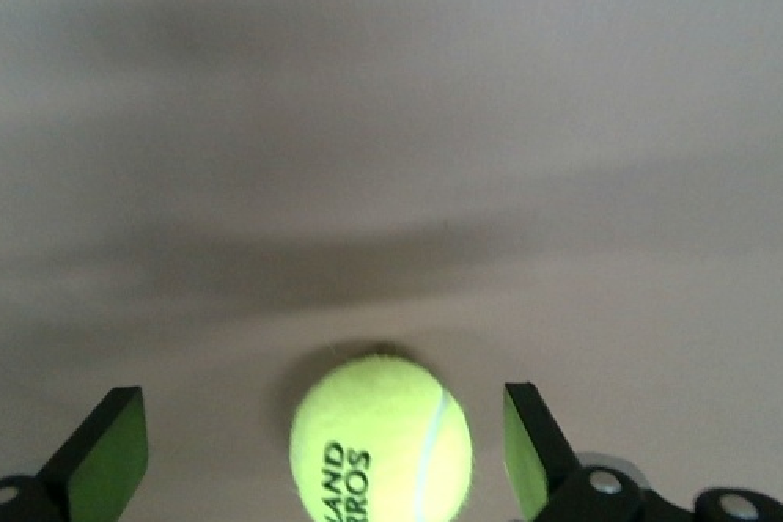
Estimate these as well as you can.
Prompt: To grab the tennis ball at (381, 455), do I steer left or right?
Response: Right

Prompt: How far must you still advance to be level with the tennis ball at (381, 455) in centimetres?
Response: 3.7 cm

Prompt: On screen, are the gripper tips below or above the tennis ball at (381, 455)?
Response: Above

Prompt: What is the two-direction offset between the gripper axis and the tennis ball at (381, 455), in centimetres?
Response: Right 1.7 cm, down 4.0 cm

